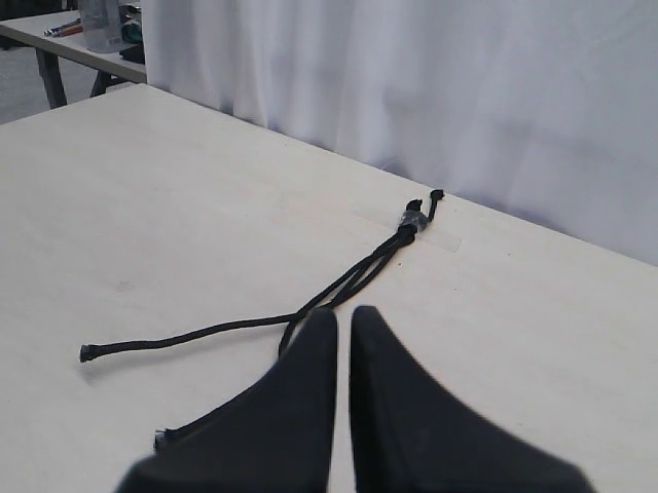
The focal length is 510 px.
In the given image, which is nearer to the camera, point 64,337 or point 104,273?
point 64,337

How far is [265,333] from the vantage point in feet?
1.511

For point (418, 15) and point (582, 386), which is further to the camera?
point (418, 15)

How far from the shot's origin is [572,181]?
2.059ft

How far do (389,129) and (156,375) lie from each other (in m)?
0.468

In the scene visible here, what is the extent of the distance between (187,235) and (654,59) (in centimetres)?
52.9

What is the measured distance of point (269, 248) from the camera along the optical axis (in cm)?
56.8

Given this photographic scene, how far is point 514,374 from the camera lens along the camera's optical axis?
449 millimetres

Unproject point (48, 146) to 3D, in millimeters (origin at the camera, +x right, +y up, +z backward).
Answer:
(-391, 114, -717)

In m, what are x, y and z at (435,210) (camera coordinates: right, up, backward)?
(0.141, 0.023, -0.667)

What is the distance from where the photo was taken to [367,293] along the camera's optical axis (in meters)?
0.520

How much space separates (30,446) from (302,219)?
1.186ft

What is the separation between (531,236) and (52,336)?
21.25 inches

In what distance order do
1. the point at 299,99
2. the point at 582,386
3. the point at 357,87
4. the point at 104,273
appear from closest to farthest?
the point at 582,386 → the point at 104,273 → the point at 357,87 → the point at 299,99

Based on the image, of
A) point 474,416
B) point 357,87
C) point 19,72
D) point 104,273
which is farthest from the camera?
point 19,72

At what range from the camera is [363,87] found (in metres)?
0.717

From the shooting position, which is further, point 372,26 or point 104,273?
point 372,26

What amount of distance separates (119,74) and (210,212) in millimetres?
595

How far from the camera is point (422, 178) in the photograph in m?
0.738

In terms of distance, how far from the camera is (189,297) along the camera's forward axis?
49.0 cm

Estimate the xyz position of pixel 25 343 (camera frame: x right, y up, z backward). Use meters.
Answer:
(-0.252, -0.097, -0.426)

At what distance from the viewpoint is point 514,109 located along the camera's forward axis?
0.624 metres

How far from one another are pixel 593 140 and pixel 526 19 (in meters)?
0.159
